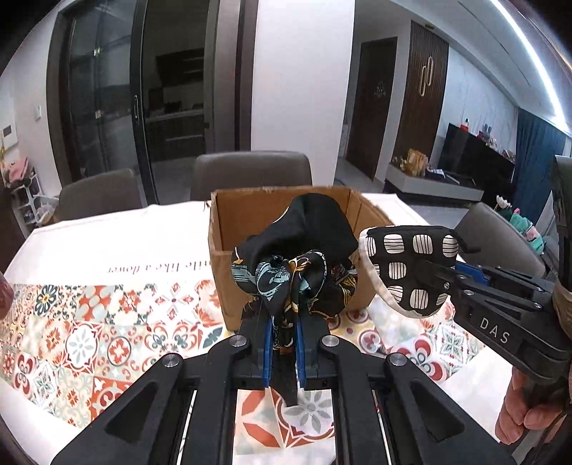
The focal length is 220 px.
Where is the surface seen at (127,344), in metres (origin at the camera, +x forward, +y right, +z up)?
(0.251, -0.242, -0.157)

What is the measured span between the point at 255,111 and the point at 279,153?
71.3cm

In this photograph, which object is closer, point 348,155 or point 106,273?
point 106,273

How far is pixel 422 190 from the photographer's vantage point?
2154mm

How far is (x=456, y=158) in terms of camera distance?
7.274ft

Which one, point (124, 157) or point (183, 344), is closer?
point (183, 344)

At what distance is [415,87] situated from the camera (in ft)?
5.508

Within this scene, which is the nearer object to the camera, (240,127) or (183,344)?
(183,344)

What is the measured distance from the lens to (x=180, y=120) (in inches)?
101.36

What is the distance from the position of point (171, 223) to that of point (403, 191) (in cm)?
235.9

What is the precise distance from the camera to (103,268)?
1.188ft

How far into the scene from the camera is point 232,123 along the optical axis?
126.0 cm

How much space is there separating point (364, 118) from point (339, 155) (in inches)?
33.09

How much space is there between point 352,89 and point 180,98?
9.047 ft

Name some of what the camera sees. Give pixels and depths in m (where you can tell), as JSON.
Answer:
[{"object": "mitt", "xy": [404, 264], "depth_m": 0.162}, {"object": "bunched black patterned scarf", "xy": [297, 261]}, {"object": "open cardboard box", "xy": [221, 229]}]

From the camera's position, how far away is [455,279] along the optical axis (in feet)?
0.372

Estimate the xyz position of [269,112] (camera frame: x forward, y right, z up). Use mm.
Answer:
(1147, -86, 778)

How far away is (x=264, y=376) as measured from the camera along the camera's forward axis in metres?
0.063
